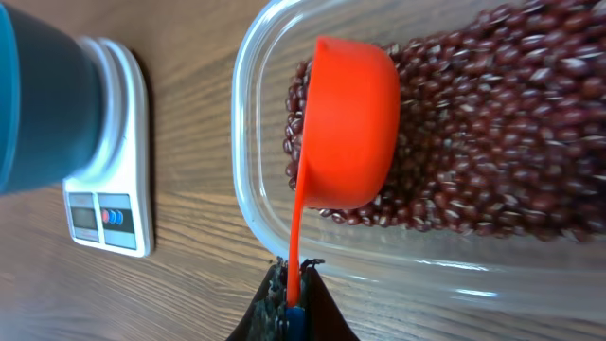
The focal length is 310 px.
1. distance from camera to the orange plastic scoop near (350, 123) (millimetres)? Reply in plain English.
Close to 92 millimeters.
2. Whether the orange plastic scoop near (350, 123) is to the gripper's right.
Yes.
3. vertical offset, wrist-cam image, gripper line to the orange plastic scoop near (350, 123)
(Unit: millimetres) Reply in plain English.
Go 45 millimeters up.
